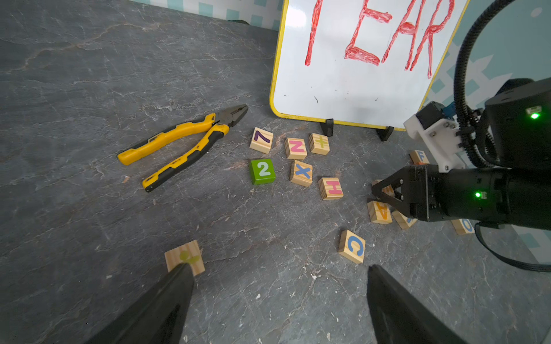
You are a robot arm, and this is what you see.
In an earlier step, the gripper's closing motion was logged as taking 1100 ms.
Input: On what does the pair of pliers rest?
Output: The pliers rest on a dark grey surface with light veins.
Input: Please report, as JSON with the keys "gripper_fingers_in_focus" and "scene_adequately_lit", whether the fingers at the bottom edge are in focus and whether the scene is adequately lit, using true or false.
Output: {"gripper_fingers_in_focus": false, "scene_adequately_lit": true}
Input: How far is the block at (379, 212) from where the picture was taken?
Output: 29.9 centimeters
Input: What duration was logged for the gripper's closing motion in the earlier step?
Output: 1100 ms
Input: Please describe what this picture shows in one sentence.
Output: The picture shows a dark tabletop bearing pliers, small lettered and numbered blocks, and a whiteboard with red writing, with a black robotic arm at the right and blurred gripper fingers at the bottom.
Input: do i go right to grab the block at (379, 212)?
Output: yes
